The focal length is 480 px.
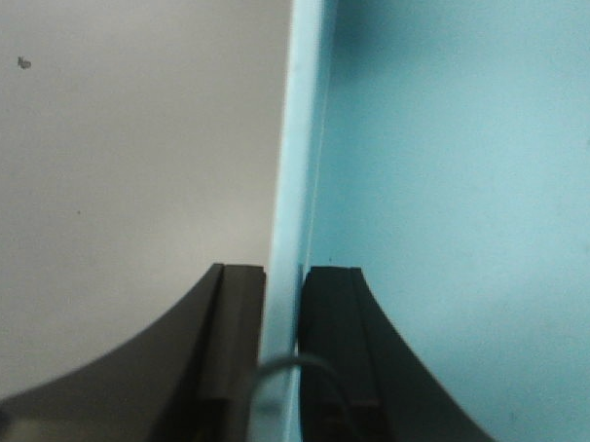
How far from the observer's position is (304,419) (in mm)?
93

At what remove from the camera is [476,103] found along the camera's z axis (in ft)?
0.647

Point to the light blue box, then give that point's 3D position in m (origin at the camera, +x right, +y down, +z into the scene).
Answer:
(446, 179), at (0.062, -0.017, 0.201)

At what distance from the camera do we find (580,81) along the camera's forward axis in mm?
195

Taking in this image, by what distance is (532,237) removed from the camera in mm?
200

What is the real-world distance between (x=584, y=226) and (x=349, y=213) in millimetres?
93

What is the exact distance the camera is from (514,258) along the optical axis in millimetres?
203

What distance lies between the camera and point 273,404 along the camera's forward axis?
99mm

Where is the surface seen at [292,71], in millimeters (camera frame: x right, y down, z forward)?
(-1, -35, 111)

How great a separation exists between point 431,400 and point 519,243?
148 millimetres

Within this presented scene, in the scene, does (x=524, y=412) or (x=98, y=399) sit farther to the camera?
(x=524, y=412)

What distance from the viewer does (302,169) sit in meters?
0.110

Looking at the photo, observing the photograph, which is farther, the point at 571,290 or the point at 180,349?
the point at 571,290

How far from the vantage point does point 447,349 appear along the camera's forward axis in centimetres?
21.7

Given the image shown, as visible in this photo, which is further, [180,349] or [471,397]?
[471,397]

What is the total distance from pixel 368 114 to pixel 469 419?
15.3 centimetres

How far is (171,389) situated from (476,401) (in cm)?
18.8

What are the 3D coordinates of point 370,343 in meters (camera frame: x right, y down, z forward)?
(0.013, 0.022, 0.088)
